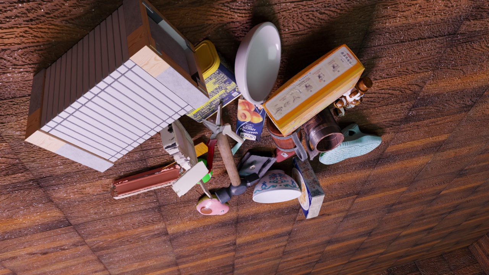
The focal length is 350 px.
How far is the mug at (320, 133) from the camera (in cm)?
87.1
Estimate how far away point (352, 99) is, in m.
0.787
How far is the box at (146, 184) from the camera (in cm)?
89.9
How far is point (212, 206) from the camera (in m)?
1.065
